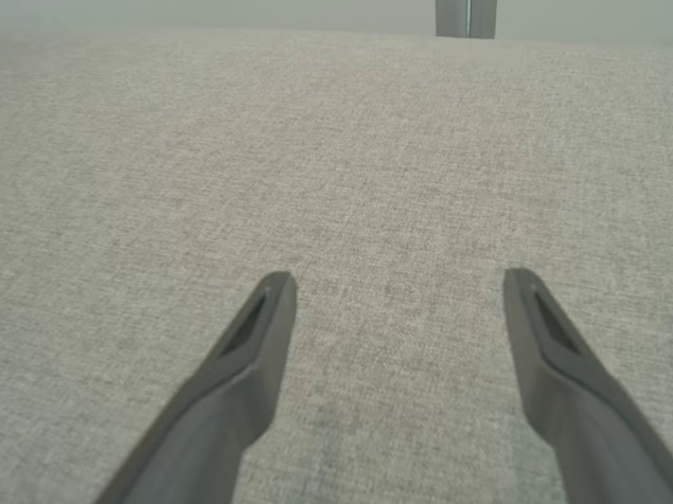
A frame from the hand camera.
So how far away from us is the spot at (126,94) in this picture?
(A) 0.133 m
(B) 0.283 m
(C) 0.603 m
B
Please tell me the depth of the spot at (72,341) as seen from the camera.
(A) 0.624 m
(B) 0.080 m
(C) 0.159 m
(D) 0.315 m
C
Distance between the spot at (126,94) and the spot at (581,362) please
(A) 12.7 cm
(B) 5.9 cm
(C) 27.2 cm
C
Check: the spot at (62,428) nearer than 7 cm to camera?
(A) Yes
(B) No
B
